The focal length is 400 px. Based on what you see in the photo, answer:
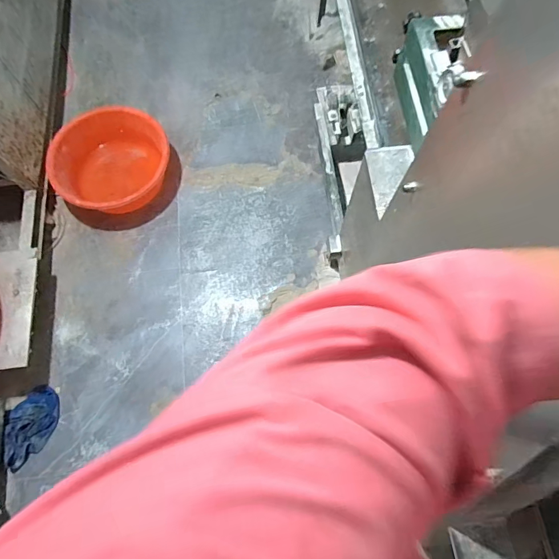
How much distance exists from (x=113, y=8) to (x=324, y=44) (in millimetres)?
938

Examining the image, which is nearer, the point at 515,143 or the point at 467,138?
the point at 515,143

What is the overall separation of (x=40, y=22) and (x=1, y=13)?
20.7cm

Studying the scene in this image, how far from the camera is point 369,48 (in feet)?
3.744

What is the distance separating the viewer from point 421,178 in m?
0.593

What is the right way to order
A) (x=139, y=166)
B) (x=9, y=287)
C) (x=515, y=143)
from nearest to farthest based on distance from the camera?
(x=515, y=143) → (x=9, y=287) → (x=139, y=166)

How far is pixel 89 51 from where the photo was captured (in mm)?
1613

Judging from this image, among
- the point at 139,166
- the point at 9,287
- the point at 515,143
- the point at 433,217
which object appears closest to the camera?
the point at 515,143

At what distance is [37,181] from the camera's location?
131.0cm

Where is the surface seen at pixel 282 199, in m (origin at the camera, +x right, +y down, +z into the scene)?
(0.009, -0.290, 1.432)

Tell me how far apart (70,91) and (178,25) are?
0.527 metres

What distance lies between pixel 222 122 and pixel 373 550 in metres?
1.592

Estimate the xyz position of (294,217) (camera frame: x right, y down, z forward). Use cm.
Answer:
(5.4, -21.9, 140.2)

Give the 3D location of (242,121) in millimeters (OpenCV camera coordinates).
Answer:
(-142, -611, 1527)

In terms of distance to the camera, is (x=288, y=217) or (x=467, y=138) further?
(x=288, y=217)

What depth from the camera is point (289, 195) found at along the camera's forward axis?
1431 millimetres

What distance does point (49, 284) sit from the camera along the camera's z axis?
1.316 metres

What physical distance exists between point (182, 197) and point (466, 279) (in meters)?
1.374

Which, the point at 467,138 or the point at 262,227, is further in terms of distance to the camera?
the point at 262,227

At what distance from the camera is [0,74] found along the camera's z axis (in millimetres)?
1171

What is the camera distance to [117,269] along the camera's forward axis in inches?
53.67

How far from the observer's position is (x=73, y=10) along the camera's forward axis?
66.74 inches

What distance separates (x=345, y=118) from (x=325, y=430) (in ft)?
4.574
